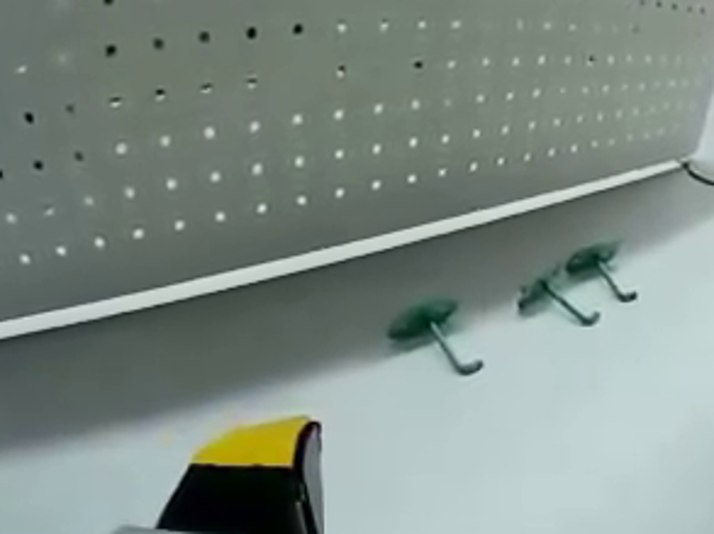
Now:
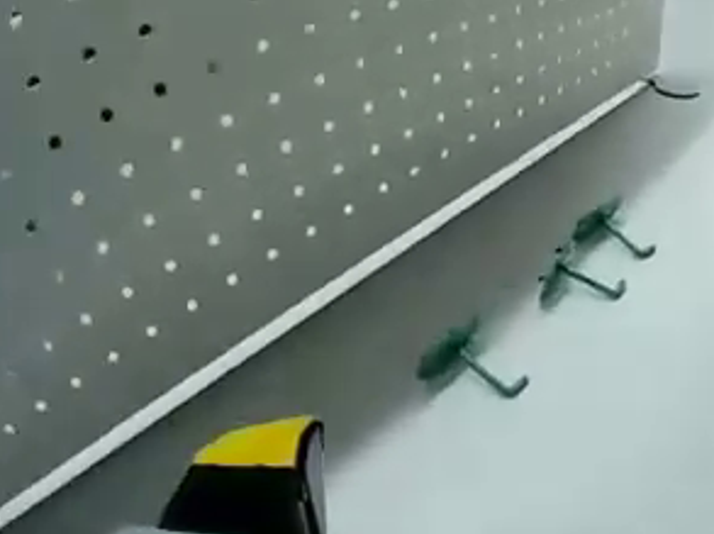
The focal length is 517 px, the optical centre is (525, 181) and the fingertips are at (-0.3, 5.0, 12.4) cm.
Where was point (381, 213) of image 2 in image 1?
[367, 206]
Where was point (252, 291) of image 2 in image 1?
[236, 233]
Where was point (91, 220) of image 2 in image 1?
[118, 124]
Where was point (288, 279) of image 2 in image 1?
[270, 236]
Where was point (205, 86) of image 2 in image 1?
[244, 48]
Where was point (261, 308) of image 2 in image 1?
[242, 253]
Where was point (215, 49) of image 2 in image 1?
[262, 21]
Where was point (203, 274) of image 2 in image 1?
[197, 202]
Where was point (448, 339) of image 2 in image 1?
[425, 311]
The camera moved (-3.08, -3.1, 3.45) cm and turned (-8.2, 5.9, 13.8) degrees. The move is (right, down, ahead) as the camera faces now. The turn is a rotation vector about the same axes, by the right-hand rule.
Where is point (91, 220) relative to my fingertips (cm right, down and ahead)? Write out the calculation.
Same point in image 1: (118, 124)
Lens distortion: too large to triangulate
Depth by eye ≈ 15.8 cm
Right of the camera ≈ -18.1 cm
Down from the camera ≈ 1.6 cm
Offset = (right, down, depth) − fingertips = (-18.1, 1.6, 15.8) − (-0.3, 5.0, 12.4) = (-17.8, -3.4, 3.4) cm
Would closing now pinch that exact spot? no
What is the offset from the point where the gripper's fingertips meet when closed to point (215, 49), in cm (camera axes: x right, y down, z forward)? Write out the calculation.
Same point in image 1: (262, 21)
Lens distortion: too large to triangulate
Depth by eye ≈ 18.6 cm
Right of the camera ≈ -13.2 cm
Down from the camera ≈ -5.6 cm
Offset = (right, down, depth) − fingertips = (-13.2, -5.6, 18.6) − (-0.3, 5.0, 12.4) = (-12.9, -10.6, 6.2) cm
Would closing now pinch that exact spot? no
